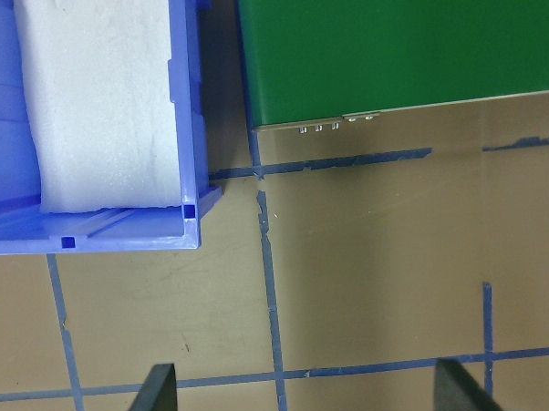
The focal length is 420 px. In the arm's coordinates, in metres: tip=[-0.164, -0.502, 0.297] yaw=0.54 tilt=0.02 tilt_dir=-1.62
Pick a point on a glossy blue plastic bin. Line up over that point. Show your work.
Glossy blue plastic bin: pixel (9, 222)
Spot straight below the gripper: (285, 237)
Offset right in the image: about -0.244 m
Offset up in the image: about 0.033 m
Image right, in the arm's axes = (cos(yaw), sin(yaw)) = (cos(0.54), sin(0.54)) = (0.858, 0.514)
Image up, in the arm's axes = (-sin(yaw), cos(yaw)) = (-0.514, 0.858)
Move = offset right * image right + offset up * image up = -0.244 * (0.858, 0.514) + 0.033 * (-0.514, 0.858) = (-0.226, -0.097) m
Goal = tip + move = (-0.164, -0.502) + (-0.226, -0.097) = (-0.390, -0.599) m
Length of the move = sqrt((-0.226)^2 + (-0.097)^2) = 0.246 m
Lined up before the move (within 0.02 m)? 0.246 >= 0.02, so no
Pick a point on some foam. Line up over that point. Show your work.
Foam: pixel (95, 55)
Spot straight below the gripper: (285, 237)
Offset right in the image: about -0.174 m
Offset up in the image: about 0.184 m
Image right, in the arm's axes = (cos(yaw), sin(yaw)) = (cos(0.54), sin(0.54)) = (0.858, 0.514)
Image up, in the arm's axes = (-sin(yaw), cos(yaw)) = (-0.514, 0.858)
Move = offset right * image right + offset up * image up = -0.174 * (0.858, 0.514) + 0.184 * (-0.514, 0.858) = (-0.244, 0.068) m
Goal = tip + move = (-0.164, -0.502) + (-0.244, 0.068) = (-0.408, -0.434) m
Length of the move = sqrt((-0.244)^2 + 0.068^2) = 0.253 m
Lined up before the move (within 0.02 m)? 0.253 >= 0.02, so no
